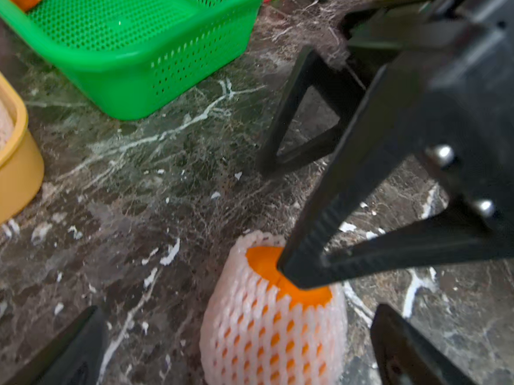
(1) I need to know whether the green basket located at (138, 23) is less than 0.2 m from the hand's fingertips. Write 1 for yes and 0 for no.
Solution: 0
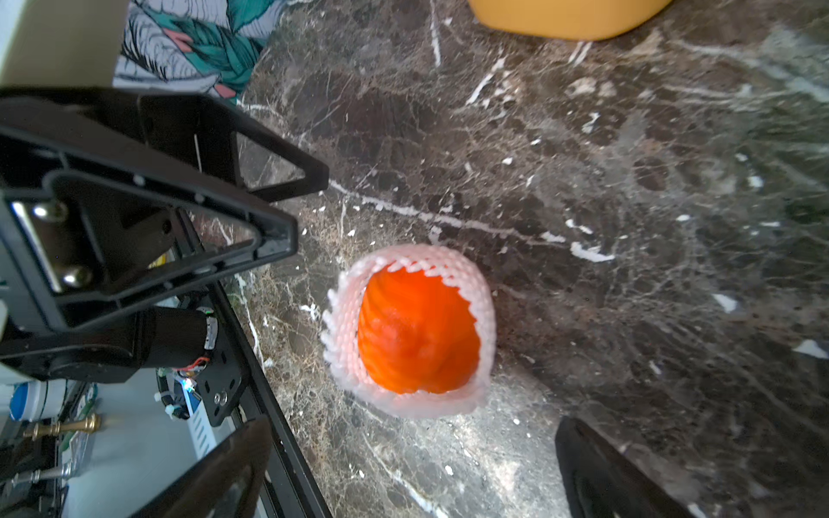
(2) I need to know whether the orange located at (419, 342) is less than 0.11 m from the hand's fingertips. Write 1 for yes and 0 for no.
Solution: 1
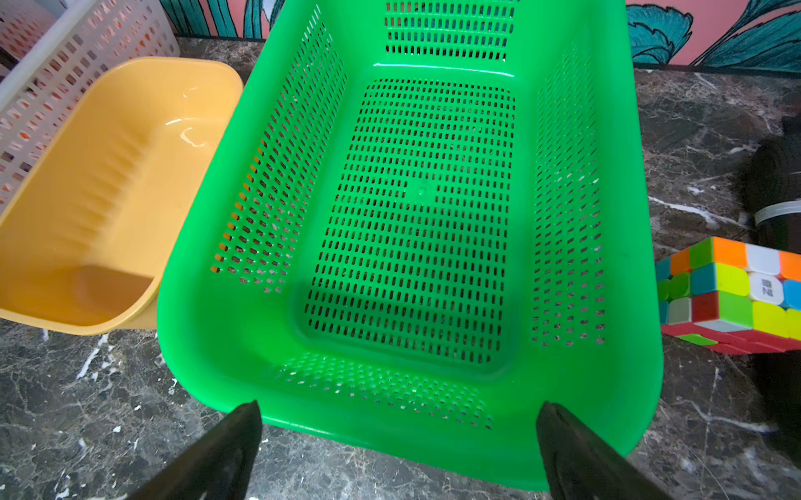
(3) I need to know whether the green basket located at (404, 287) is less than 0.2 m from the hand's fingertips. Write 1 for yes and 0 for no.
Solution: 1
